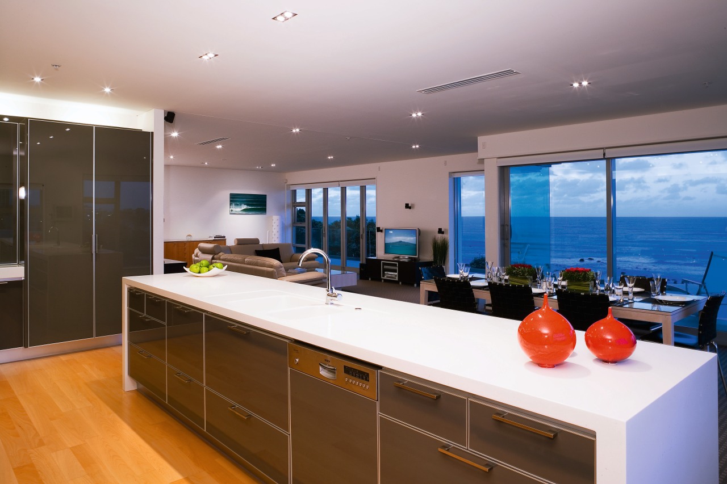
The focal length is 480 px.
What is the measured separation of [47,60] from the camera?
3.83m

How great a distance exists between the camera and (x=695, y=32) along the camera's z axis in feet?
10.8

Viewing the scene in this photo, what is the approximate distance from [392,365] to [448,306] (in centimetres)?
327

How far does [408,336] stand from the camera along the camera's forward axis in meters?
2.01

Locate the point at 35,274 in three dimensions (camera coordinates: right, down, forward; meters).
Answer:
(-3.26, 0.33, 4.81)

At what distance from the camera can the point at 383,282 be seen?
10586 mm

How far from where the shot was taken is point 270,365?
7.77 ft

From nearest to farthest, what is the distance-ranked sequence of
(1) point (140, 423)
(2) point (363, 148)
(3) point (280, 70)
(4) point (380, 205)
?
(1) point (140, 423), (3) point (280, 70), (2) point (363, 148), (4) point (380, 205)

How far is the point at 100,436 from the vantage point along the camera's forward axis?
3.16 meters

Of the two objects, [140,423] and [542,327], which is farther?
[140,423]

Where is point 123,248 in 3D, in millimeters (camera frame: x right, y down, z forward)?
(-2651, 75, 5344)

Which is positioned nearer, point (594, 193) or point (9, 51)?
point (9, 51)

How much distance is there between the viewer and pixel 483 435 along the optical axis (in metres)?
1.45

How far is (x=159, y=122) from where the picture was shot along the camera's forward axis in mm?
5602

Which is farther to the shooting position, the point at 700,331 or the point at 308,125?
the point at 308,125

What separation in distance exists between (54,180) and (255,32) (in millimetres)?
3005

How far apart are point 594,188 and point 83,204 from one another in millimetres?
6322

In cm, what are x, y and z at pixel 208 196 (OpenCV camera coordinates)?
(-394, -116, 1230)

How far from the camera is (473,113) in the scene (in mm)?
5770

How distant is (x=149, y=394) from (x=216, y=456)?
1194mm

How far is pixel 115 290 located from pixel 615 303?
4.94m

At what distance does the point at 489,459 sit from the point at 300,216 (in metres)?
12.6

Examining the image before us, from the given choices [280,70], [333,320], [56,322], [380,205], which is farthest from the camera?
[380,205]
